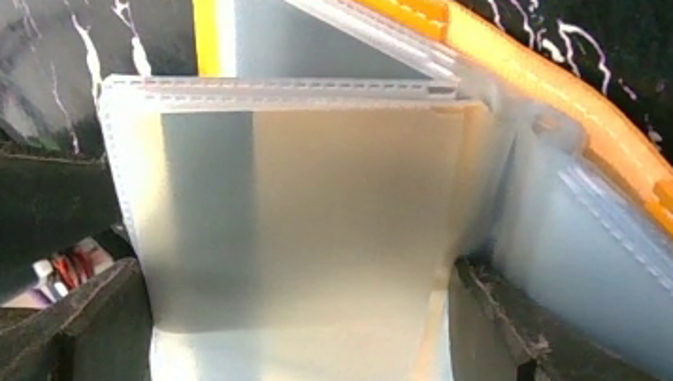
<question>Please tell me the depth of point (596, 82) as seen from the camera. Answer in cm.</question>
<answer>11.1cm</answer>
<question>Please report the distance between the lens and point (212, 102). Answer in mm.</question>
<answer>113mm</answer>
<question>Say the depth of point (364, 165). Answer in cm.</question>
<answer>12.1cm</answer>
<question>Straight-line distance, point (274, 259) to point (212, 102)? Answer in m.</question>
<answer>0.032m</answer>
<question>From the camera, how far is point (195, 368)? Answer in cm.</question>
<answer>15.0cm</answer>
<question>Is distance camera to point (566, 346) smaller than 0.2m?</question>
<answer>yes</answer>
